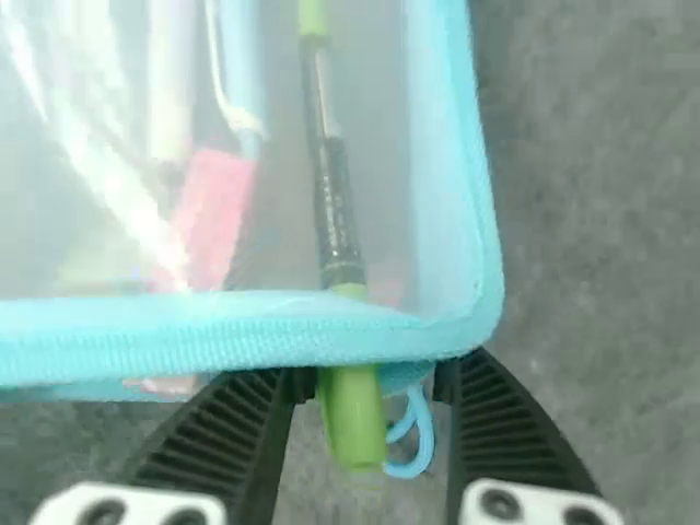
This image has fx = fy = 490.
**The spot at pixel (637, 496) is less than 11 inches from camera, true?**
yes

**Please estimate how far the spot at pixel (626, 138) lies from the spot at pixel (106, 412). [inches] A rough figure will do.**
10 inches

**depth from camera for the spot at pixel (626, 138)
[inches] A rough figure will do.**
8 inches

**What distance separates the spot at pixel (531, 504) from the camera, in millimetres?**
77 millimetres

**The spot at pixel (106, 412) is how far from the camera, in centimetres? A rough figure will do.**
21 centimetres

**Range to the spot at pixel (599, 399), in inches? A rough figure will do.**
9 inches

